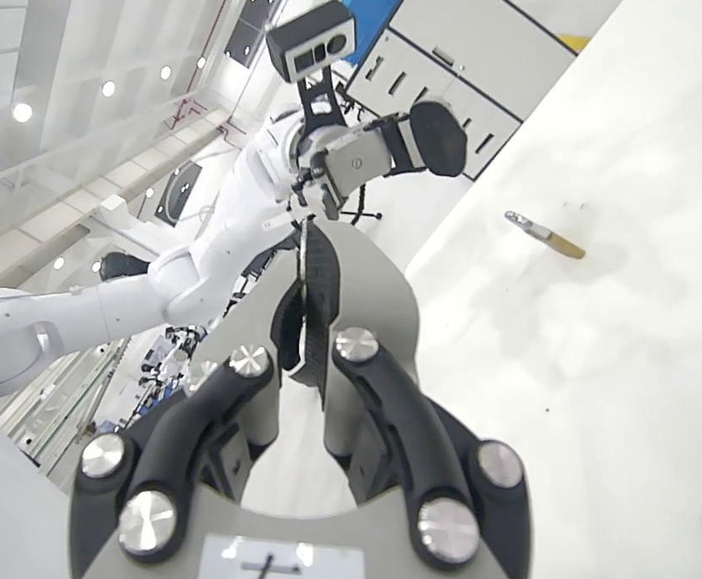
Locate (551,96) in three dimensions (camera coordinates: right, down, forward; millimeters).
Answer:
(255, -243, 521)

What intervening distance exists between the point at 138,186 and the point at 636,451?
6333 millimetres

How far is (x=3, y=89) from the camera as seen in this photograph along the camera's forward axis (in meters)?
3.031

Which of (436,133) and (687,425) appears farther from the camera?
(436,133)

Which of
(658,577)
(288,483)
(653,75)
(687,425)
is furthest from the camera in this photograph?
(288,483)

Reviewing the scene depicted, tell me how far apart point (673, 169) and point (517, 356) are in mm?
179

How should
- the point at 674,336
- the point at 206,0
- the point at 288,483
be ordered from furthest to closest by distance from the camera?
the point at 206,0, the point at 288,483, the point at 674,336

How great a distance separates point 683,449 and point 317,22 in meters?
0.345

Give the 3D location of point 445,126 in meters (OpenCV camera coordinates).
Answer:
(0.071, -0.118, 0.295)

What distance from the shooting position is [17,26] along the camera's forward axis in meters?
2.776

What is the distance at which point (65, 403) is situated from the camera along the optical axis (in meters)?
4.472

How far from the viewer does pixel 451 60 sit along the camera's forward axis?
73.28 inches

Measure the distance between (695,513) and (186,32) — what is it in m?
6.748

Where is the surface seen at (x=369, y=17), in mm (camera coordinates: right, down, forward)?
(121, -1395, 1963)

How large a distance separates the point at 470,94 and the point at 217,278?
6.025ft

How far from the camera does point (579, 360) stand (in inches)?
12.17

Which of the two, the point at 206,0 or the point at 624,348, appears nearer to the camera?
the point at 624,348

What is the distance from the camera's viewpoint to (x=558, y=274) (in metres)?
0.372

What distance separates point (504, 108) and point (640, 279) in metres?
1.950

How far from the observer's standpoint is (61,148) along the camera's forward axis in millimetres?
3971

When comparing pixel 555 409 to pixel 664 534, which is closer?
pixel 664 534

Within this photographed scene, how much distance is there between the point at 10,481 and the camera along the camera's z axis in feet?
1.099

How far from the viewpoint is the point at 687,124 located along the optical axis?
0.315 meters
